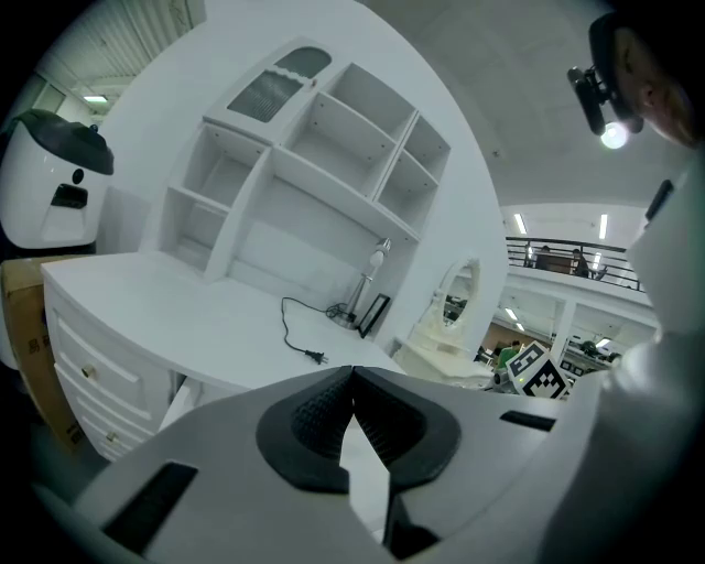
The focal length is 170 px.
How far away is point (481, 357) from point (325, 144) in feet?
26.157

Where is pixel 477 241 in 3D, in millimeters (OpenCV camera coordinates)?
(1146, -380, 1283)

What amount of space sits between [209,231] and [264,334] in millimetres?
587

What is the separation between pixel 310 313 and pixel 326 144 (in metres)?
0.833

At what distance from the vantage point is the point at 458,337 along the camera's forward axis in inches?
54.26

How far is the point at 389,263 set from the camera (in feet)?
2.803

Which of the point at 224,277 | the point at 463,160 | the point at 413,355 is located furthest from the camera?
the point at 463,160

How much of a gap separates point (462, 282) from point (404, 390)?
1.636 meters

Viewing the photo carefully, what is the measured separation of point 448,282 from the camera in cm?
117.0

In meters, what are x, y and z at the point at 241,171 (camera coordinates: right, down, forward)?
(-0.488, -0.500, 0.579)

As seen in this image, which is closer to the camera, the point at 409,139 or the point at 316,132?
the point at 316,132

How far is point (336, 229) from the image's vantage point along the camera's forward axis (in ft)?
2.688

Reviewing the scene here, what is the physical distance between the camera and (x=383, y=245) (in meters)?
0.618

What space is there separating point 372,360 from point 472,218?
1435mm

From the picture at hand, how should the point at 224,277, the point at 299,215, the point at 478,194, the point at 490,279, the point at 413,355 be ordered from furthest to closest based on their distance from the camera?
the point at 490,279 > the point at 478,194 > the point at 413,355 > the point at 299,215 > the point at 224,277

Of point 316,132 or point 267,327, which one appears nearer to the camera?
point 267,327

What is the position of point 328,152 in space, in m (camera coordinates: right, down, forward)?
(-0.114, -0.661, 0.708)

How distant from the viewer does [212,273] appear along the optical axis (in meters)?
0.470

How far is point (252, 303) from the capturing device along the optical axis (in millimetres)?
518

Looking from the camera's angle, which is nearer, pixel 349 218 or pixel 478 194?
pixel 349 218

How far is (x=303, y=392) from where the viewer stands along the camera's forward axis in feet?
0.229

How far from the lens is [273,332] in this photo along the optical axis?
0.411m

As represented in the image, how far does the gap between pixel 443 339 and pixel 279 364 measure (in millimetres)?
1362
